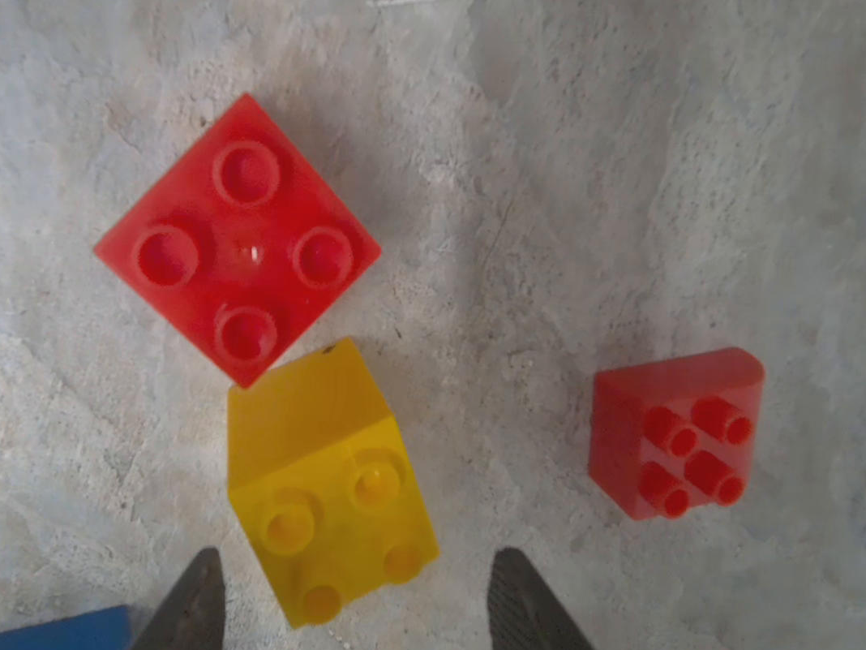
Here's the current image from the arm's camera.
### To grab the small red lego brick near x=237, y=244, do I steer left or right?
left

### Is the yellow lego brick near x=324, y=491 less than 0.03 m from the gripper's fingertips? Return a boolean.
true

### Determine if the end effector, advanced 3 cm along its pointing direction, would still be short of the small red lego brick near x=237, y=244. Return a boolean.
false

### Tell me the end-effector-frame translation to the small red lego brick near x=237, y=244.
left: 0.020 m; up: 0.051 m; forward: 0.015 m

